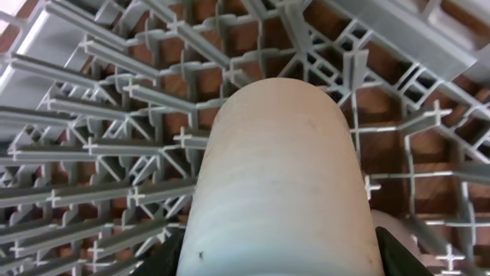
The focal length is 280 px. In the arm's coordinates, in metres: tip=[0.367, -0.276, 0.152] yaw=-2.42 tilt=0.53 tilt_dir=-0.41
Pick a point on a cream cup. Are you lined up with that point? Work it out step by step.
Cream cup: at (279, 189)
Where the gripper would land: (271, 256)
Error right in the picture: about 0.006 m
Error up in the picture: about 0.024 m
Picture right, in the arm's axes = (cos(yaw), sin(yaw)) = (cos(-2.42), sin(-2.42)) = (-0.751, -0.661)
Picture up, in the arm's axes = (-sin(yaw), cos(yaw)) = (0.661, -0.751)
Move = error right * picture right + error up * picture up = 0.006 * (-0.751, -0.661) + 0.024 * (0.661, -0.751) = (0.011, -0.022) m
Target = tip + move = (0.367, -0.276) + (0.011, -0.022) = (0.378, -0.298) m
Distance to move = sqrt(0.011^2 + (-0.022)^2) = 0.025 m
Lined up (within 0.02 m)? 0.025 >= 0.02, so no
